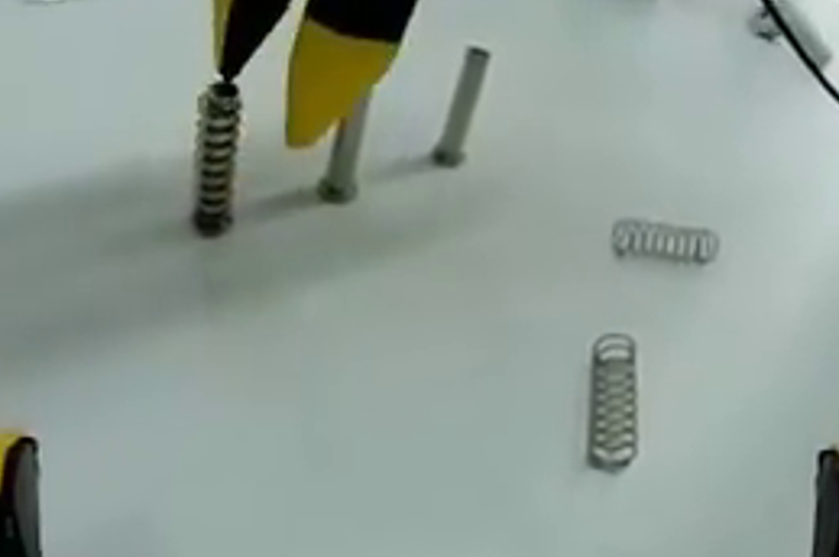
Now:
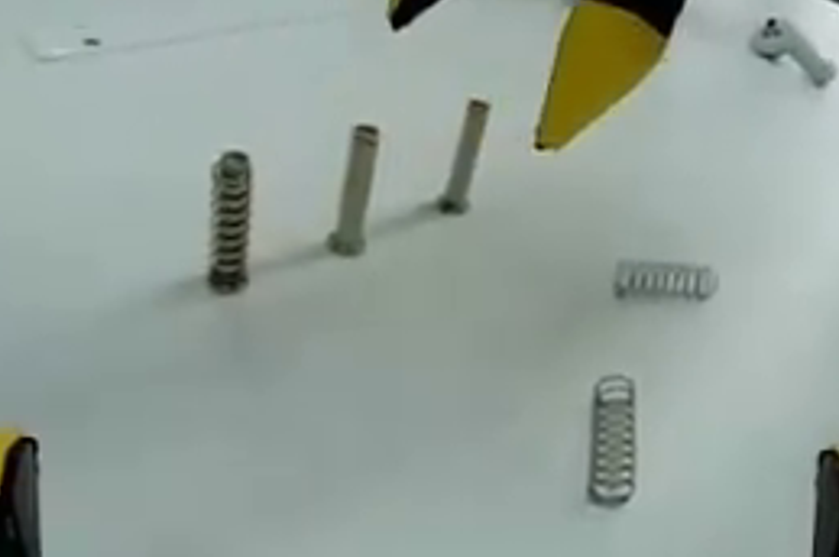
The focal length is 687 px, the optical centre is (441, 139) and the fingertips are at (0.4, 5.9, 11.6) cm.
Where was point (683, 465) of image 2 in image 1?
[684, 431]
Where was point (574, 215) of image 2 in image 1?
[573, 172]
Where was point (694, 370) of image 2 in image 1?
[695, 334]
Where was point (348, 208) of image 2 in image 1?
[339, 155]
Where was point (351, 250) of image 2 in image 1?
[342, 197]
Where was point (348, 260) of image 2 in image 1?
[339, 207]
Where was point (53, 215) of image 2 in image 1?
[35, 155]
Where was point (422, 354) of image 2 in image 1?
[415, 306]
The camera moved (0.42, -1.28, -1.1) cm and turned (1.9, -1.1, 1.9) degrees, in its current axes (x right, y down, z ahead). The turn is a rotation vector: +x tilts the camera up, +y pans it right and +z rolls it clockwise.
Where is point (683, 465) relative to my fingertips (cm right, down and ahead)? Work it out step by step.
In image 1: (684, 431)
Lens distortion: too large to triangulate
Depth by eye: about 22.1 cm
Right of the camera: about 8.9 cm
Down from the camera: about 12.0 cm
From the fingertips = (right, down, depth) - fingertips = (8.9, 12.0, 22.1) - (0.4, 5.9, 11.6) = (8.5, 6.1, 10.5) cm
Between the fingers? no
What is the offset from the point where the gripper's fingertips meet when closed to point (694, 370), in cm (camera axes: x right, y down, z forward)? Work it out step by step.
In image 1: (695, 334)
Lens distortion: too large to triangulate
Depth by eye: about 27.0 cm
Right of the camera: about 10.9 cm
Down from the camera: about 10.0 cm
From the fingertips = (right, down, depth) - fingertips = (10.9, 10.0, 27.0) - (0.4, 5.9, 11.6) = (10.5, 4.1, 15.4) cm
Between the fingers? no
